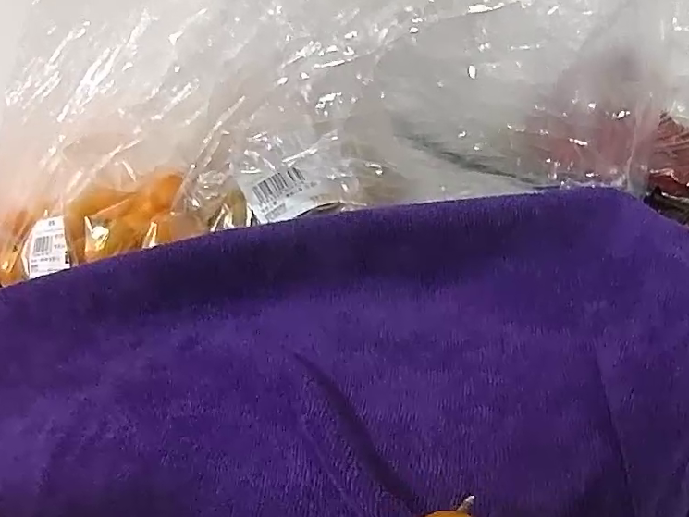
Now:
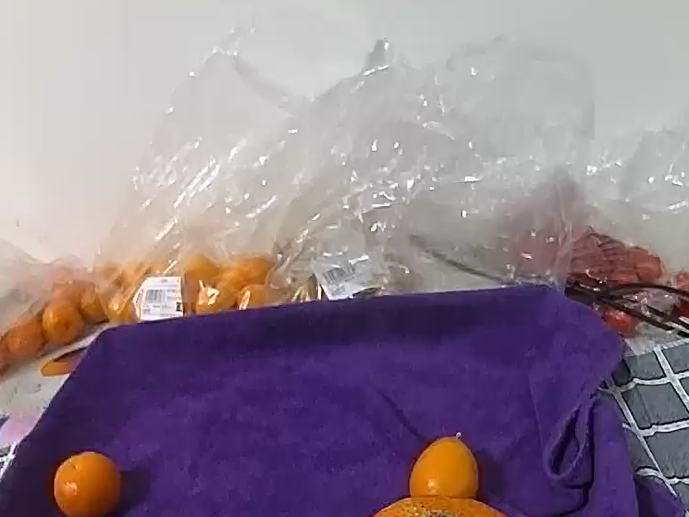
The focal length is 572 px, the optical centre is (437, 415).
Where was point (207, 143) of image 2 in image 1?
[96, 27]
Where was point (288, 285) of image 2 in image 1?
[195, 208]
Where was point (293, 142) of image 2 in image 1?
[215, 8]
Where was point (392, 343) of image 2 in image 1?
[357, 292]
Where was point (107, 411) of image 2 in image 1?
out of view
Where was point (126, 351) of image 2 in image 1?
out of view
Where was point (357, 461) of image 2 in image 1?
out of view
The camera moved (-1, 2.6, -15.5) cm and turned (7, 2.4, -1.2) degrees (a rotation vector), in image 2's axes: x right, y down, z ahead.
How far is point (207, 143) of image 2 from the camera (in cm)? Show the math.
Match in image 1: (96, 27)
Lens distortion: too large to triangulate
Estimated depth ≈ 38.7 cm
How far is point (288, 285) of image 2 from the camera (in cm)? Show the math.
Match in image 1: (195, 208)
Lens distortion: too large to triangulate
Estimated depth ≈ 39.4 cm
